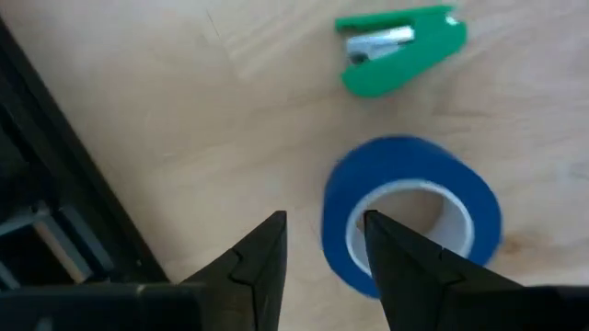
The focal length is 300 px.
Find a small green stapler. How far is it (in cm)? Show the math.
Pixel: (399, 46)
Endpoints: (348, 58), (464, 43)
Apparent size = √((464 - 348)² + (58 - 43)²) = 117 px
True size ≈ 3.5 cm
Distance from the camera = focal length · true size / apparent size = 300 · 3.5 / 117 = 9.0 cm
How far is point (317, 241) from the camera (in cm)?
14.3
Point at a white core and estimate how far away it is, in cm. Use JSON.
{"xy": [415, 216], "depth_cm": 13.0}
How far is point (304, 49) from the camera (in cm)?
11.2
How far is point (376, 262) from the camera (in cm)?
9.3
